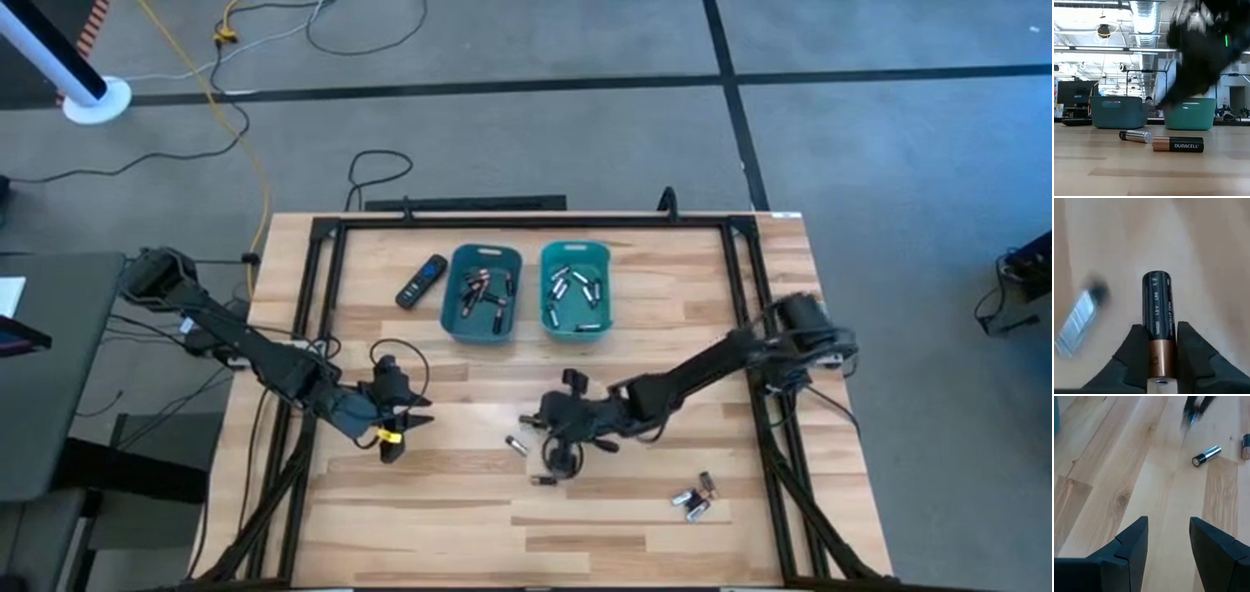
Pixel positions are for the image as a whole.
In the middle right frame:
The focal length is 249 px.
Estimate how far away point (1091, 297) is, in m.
0.16
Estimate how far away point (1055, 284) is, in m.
0.17
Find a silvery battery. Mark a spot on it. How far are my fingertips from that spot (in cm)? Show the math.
Where the fingertips would meet: at (1149, 338), depth ≈ 10.9 cm
Silvery battery: at (1078, 318), depth ≈ 15.6 cm
Forward = object depth - fingertip depth = 15.6 - 10.9 = 4.7 cm
Right of the fingertips ≈ -4.0 cm
Down from the fingertips ≈ -0.4 cm
Distance = √(forward² + right² + down²) = √(4.7² + (-4.0)² + (-0.4)²) = 6.2 cm
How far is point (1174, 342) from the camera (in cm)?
9.1
